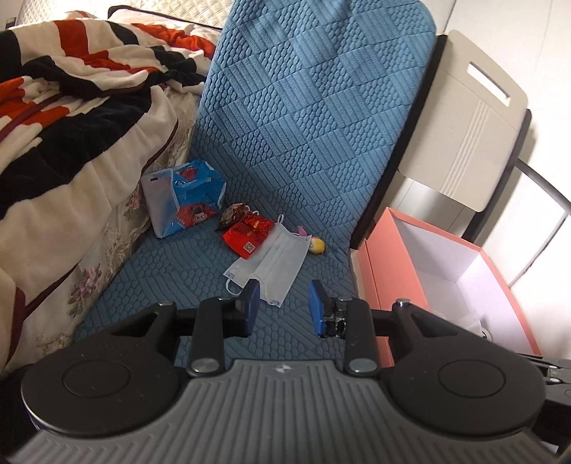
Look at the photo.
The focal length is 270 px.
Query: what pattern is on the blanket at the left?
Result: It has wavy stripes in black, cream and orange-red.
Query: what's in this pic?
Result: A black gripper is over a blue surface with a white face mask, a red packet and other small items, with a pink bin on the right and a striped blanket on the left.
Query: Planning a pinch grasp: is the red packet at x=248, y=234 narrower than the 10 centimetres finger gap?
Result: Yes.
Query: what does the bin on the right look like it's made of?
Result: It looks like plastic.
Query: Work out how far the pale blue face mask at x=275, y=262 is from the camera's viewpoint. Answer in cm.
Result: 47.0 centimetres.
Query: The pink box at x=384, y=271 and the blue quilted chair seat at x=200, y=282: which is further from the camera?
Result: The pink box.
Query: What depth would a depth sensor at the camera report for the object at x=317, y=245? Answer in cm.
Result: 52.4 centimetres.
